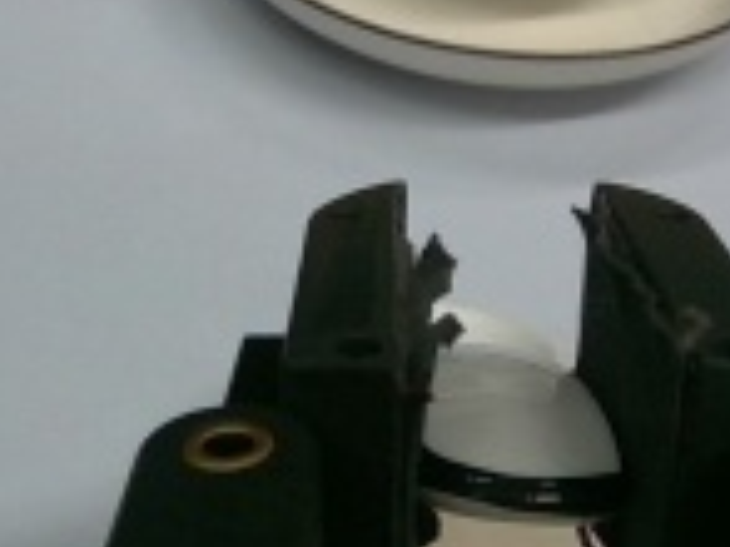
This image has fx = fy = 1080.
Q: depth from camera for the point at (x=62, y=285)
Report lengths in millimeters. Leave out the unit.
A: 244
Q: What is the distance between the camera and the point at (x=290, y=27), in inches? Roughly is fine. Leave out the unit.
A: 12
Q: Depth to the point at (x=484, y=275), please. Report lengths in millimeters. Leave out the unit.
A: 254
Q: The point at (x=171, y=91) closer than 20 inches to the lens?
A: yes
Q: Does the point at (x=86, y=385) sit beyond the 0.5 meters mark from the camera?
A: no
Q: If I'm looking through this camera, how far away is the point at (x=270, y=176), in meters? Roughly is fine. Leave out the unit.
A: 0.27
